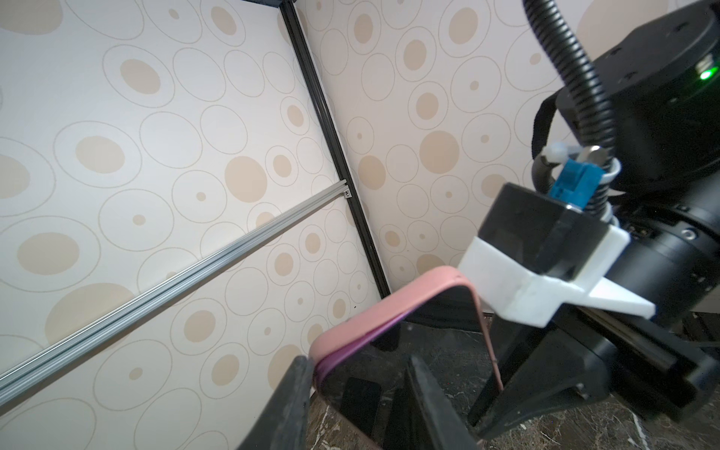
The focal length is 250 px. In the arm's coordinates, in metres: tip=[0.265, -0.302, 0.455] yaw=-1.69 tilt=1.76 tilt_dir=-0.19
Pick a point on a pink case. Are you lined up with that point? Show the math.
Pink case: at (389, 302)
Where the gripper would land, going straight down: (354, 370)
Offset right in the picture ≈ 0.020 m
Offset up in the picture ≈ 0.010 m
Picture right, in the arm's axes = (cos(yaw), sin(yaw)) = (cos(-1.69), sin(-1.69)) = (-0.119, -0.993)
Picture up, in the arm's axes = (-sin(yaw), cos(yaw)) = (0.993, -0.119)
Move = offset right × picture right + offset up × picture up = 0.020 × (-0.119, -0.993) + 0.010 × (0.993, -0.119) = (0.008, -0.021) m
New position = tip + move = (0.265, -0.302) + (0.008, -0.021) = (0.273, -0.323) m
Distance to move = √(0.008² + (-0.021)²) = 0.022 m
Lined up (within 0.02 m)? 0.022 ≥ 0.02, so no
